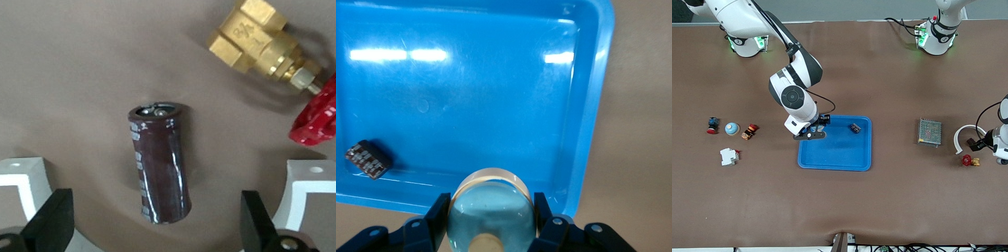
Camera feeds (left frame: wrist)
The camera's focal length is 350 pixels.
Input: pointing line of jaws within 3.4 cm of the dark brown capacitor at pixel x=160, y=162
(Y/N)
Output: Y
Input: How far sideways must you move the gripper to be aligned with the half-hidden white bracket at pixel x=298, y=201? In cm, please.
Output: right by 7
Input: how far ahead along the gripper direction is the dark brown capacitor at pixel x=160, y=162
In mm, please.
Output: 21
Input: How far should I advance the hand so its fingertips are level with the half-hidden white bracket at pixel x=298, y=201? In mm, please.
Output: 18
